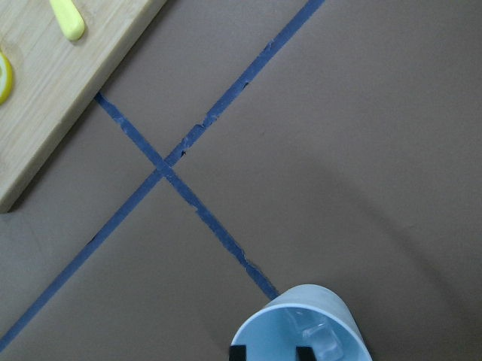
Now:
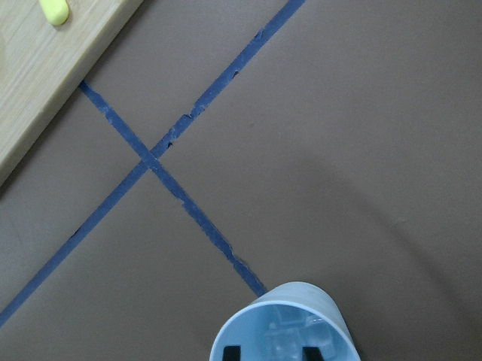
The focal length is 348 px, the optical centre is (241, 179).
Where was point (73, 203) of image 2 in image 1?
[90, 210]
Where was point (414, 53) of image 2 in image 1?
[419, 63]
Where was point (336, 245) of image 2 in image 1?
[345, 249]
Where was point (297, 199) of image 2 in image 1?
[307, 205]
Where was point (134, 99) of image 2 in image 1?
[148, 110]
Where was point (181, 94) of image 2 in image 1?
[194, 104]
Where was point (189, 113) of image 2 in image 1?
[201, 123]
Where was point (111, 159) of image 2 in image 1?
[126, 168]
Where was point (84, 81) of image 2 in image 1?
[100, 93]
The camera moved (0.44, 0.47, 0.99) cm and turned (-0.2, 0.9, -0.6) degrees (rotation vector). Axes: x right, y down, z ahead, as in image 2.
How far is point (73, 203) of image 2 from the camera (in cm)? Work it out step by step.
Match in image 1: (90, 210)
Lens distortion: small
Without the rotation = (90, 210) rotated by (0.2, -0.9, 0.6) degrees = (83, 207)
Shift in x = 83 − 73 = 10 px
Pixels from centre = 83 − 241 = -158 px
Depth = (focal length × move right − pixels from centre × move ahead) / shift = (348 × 0.44 − (-158) × 0.99) / 10 = (153.12 − (-156.42)) / 10 = 309.54 / 10 = 31.0 cm
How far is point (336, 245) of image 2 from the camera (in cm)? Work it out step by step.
Match in image 1: (345, 249)
Lens distortion: small
Without the rotation = (345, 249) rotated by (0.2, -0.9, 0.6) degrees = (338, 248)
Shift in y = 248 − 245 = 3 px, too small to triangulate
Depth by eye ≈ 24.3 cm
